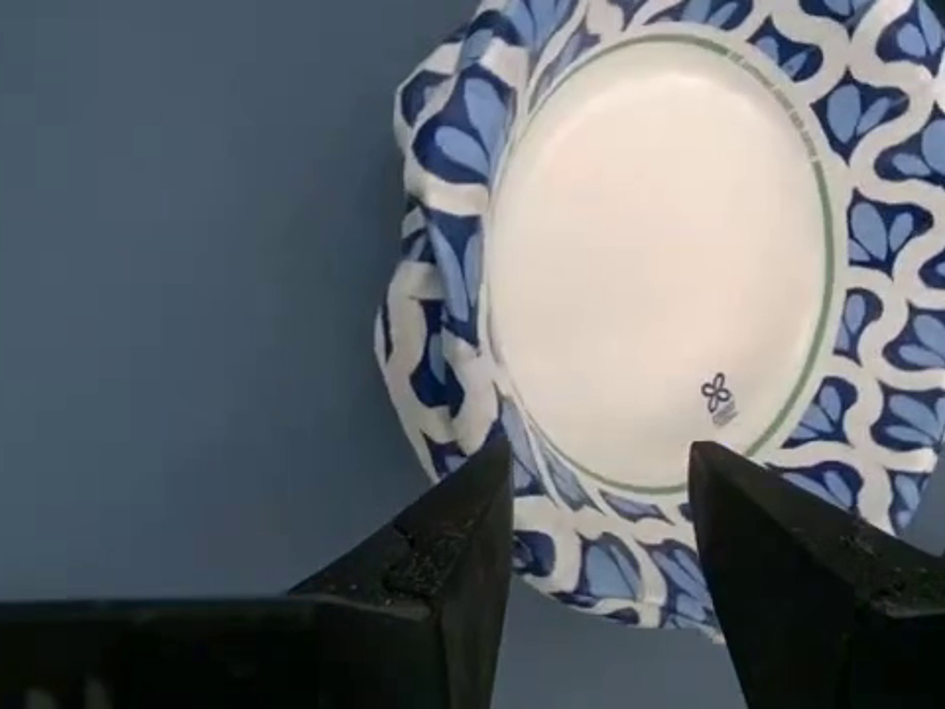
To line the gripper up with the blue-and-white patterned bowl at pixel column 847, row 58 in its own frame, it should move 2.8 inches to the right and 2.9 inches up.
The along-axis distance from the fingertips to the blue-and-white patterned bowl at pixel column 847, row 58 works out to 3.7 inches.
